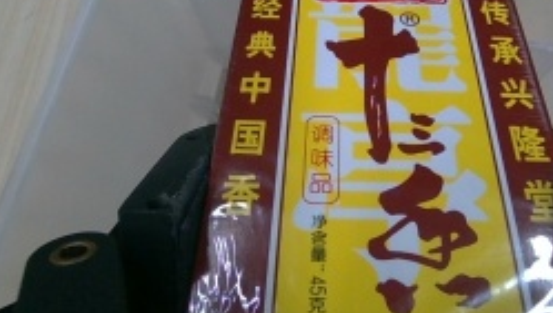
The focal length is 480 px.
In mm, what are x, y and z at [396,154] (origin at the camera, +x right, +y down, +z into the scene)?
(19, 0, 76)

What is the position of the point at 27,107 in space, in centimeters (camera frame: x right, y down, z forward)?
(-10.8, -2.2, 22.2)

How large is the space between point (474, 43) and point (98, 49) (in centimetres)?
9.6

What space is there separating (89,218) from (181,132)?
0.057m

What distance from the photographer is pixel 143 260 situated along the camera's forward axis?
0.230 ft

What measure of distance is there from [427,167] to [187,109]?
0.134m

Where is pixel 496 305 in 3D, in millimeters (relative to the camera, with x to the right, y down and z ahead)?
(30, 21, 64)

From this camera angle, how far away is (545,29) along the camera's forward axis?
16.1 centimetres

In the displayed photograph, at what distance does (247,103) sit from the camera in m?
0.084

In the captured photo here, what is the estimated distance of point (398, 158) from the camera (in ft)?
0.248

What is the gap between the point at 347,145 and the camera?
7.8cm

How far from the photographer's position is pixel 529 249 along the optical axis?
6.7cm

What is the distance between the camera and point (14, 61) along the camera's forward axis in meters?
0.229

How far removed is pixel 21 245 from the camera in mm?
119

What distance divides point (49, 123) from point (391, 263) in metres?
0.090

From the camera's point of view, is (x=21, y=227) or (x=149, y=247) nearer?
(x=149, y=247)

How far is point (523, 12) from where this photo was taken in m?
0.168

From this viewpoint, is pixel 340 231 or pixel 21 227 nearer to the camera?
pixel 340 231

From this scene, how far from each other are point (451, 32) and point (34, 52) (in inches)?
7.99

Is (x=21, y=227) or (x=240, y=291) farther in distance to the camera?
(x=21, y=227)

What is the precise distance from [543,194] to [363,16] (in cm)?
4.5
